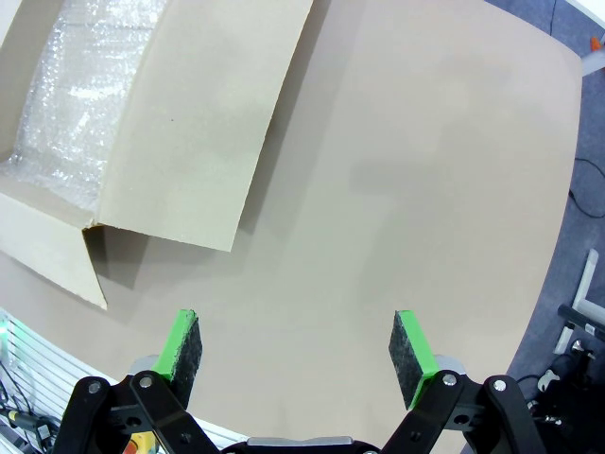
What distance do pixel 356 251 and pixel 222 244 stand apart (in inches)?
5.28

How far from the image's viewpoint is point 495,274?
333mm

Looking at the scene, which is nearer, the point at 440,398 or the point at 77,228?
the point at 440,398

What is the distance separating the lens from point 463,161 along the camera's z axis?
0.325 metres

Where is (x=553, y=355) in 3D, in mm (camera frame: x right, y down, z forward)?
(1116, 541, 1168)

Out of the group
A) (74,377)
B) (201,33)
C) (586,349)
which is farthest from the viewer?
(586,349)

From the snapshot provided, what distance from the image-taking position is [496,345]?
340 mm

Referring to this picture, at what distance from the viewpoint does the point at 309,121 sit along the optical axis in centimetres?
33.4

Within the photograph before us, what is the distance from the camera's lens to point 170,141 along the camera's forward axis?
10.43 inches

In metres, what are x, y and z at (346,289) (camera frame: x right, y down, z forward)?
(0.045, 0.058, 0.348)

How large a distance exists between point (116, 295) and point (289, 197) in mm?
243

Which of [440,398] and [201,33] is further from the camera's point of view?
[201,33]

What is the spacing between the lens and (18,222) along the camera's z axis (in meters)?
0.267

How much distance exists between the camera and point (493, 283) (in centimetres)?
33.4

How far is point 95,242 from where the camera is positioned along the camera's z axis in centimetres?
36.7

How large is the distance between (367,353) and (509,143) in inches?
10.99

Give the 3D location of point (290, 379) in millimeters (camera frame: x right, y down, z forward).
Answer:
(-14, 165, 364)

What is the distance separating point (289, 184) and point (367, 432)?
306 millimetres

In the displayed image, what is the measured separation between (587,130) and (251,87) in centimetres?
153.8

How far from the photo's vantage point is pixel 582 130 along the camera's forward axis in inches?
42.11

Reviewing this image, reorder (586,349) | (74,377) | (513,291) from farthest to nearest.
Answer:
(586,349), (74,377), (513,291)

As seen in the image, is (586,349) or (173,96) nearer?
(173,96)

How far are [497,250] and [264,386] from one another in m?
0.303
